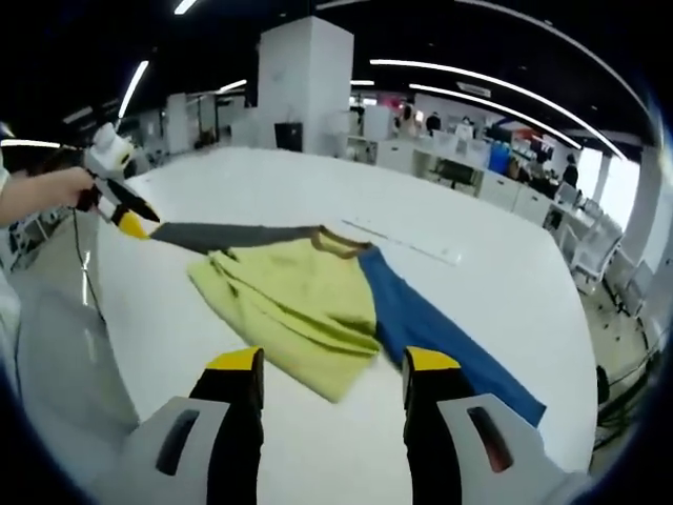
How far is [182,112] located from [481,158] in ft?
20.970

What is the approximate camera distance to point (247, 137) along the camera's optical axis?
10.485 feet

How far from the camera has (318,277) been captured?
0.357 metres

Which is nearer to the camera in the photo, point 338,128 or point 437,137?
point 437,137

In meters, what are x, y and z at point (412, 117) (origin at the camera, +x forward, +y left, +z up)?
(3.666, -1.606, 2.727)

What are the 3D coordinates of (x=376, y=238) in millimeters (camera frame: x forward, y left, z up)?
(500, -101, 34)

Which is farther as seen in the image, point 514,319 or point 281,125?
point 281,125

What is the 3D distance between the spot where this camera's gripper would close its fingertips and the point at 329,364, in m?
0.139

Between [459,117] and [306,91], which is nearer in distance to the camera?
[306,91]

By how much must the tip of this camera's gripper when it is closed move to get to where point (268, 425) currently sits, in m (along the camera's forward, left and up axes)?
(0.052, 0.080, -0.131)

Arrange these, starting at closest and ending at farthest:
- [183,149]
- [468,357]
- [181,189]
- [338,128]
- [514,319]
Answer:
[468,357]
[514,319]
[181,189]
[338,128]
[183,149]

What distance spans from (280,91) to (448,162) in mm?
2601

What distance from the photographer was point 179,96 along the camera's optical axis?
3580 mm

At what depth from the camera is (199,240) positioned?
17.93 inches

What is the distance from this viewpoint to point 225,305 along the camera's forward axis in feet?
1.000

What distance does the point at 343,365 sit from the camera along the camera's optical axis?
0.241 metres

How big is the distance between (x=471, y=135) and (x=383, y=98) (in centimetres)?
253.0

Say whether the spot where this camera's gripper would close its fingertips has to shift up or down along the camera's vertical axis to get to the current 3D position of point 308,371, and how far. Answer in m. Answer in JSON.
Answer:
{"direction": "down", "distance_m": 0.085}

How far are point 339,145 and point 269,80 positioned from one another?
1.518 metres

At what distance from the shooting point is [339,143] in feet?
9.984

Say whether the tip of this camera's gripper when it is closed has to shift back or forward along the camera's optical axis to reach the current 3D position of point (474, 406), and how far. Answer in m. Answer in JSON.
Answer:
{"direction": "back", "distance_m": 0.080}

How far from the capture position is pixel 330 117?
2474mm

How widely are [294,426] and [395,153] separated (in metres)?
2.446

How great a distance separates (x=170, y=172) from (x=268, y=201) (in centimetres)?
100.9

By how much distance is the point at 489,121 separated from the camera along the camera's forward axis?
3.994m

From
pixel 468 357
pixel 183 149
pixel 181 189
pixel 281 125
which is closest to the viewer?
pixel 468 357

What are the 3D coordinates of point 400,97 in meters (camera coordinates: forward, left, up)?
(4.767, -1.829, 4.228)
